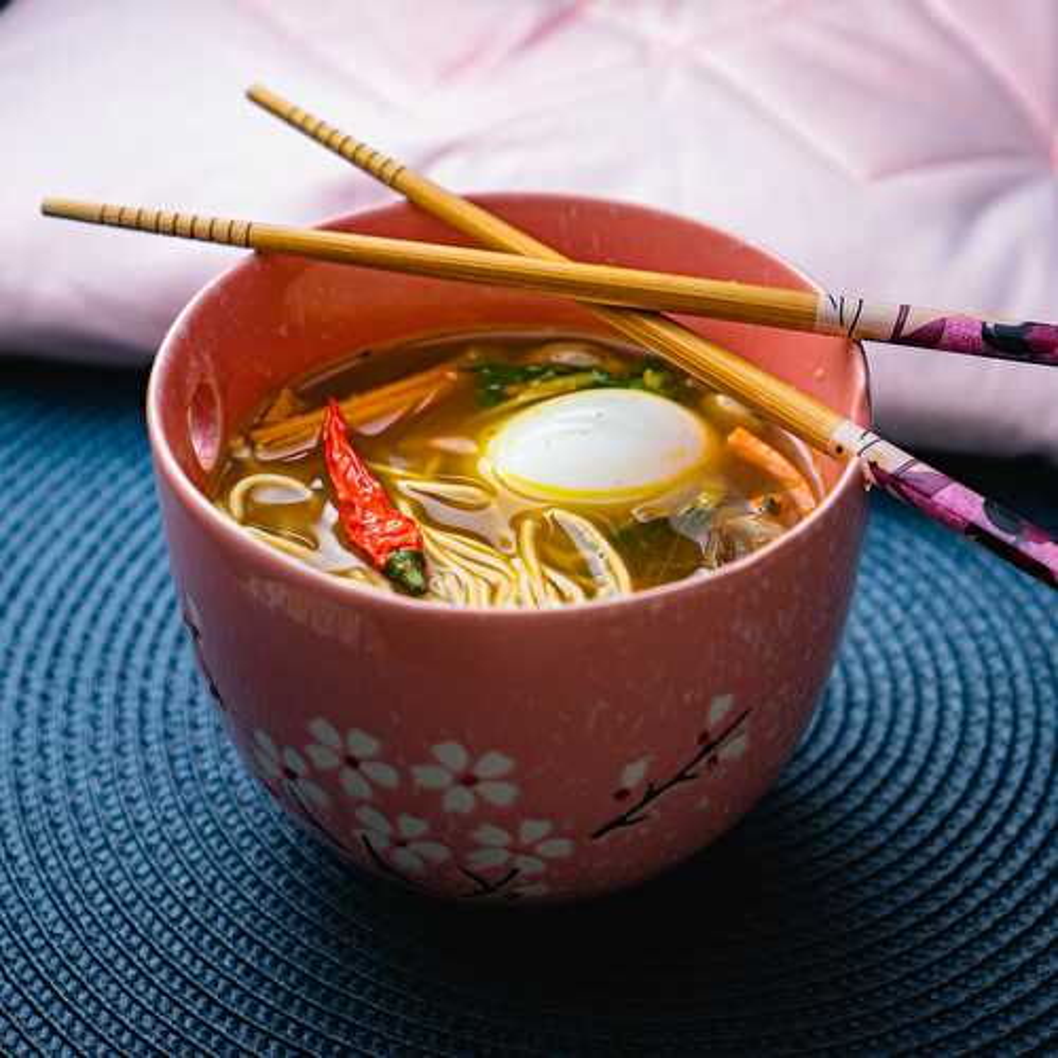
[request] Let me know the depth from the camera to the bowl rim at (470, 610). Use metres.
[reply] The bowl rim at (470, 610) lies at roughly 0.393 m from the camera.
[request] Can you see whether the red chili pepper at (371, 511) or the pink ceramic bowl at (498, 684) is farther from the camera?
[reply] For the red chili pepper at (371, 511) versus the pink ceramic bowl at (498, 684), the deeper object is the red chili pepper.
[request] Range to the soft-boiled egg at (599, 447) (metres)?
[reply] The camera is separated from the soft-boiled egg at (599, 447) by 0.485 m.
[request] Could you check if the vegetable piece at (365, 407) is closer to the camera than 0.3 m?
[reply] no
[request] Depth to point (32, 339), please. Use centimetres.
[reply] The range from the camera to point (32, 339) is 63.5 cm.
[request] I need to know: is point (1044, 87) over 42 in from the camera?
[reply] no
